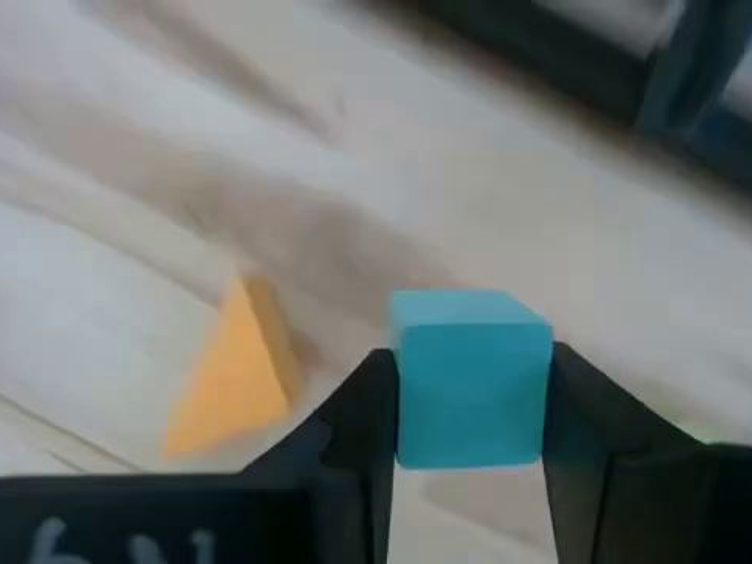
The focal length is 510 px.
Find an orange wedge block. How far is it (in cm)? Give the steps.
Position in the image: (231, 376)
Endpoints: (198, 358), (295, 401)
Apparent size = sqrt((295 - 198)^2 + (401 - 358)^2) = 106 px
Real size: about 2.9 cm
Distance from the camera = focal length * real size / apparent size = 510 * 2.9 / 106 = 14.0 cm
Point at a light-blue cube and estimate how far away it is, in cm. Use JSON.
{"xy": [470, 398], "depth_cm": 9.2}
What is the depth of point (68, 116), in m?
0.165
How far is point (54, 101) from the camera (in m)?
0.165
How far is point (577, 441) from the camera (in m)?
0.066
